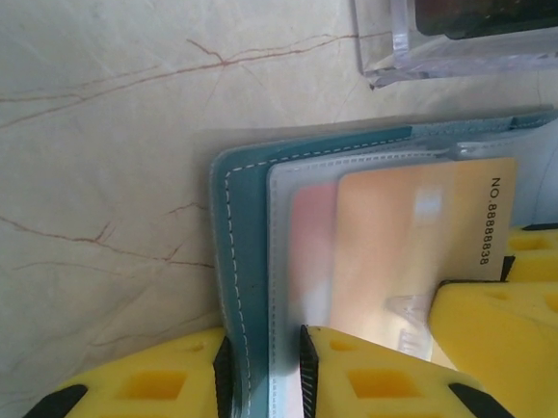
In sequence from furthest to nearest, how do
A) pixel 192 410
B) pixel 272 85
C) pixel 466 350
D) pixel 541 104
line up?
pixel 541 104 > pixel 466 350 > pixel 272 85 > pixel 192 410

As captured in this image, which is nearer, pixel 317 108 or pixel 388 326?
pixel 317 108

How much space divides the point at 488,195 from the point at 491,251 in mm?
17

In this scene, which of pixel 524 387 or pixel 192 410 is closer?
pixel 192 410

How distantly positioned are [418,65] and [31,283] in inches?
3.77

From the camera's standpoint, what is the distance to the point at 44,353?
6.7 centimetres

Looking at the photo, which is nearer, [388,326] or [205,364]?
[205,364]

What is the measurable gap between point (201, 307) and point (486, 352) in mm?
69

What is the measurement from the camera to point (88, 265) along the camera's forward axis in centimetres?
6.7

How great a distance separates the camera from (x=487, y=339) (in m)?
0.09

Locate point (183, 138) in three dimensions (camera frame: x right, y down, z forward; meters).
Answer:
(-0.018, -0.013, 0.069)

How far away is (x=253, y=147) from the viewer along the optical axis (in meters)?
0.07

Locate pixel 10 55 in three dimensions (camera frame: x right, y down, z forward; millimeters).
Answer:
(-38, -22, 51)

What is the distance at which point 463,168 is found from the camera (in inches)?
3.86

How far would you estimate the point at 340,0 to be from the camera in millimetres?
79

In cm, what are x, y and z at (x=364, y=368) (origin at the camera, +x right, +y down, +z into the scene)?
(1.6, 2.9, 7.0)

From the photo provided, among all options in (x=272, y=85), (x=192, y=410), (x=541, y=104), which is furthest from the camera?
(x=541, y=104)

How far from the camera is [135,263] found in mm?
72

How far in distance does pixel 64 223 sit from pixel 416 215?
0.08m

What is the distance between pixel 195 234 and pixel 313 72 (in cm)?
4.3

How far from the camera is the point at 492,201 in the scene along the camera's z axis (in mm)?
103

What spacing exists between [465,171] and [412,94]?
2.4 centimetres

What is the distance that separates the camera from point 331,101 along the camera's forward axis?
0.09m
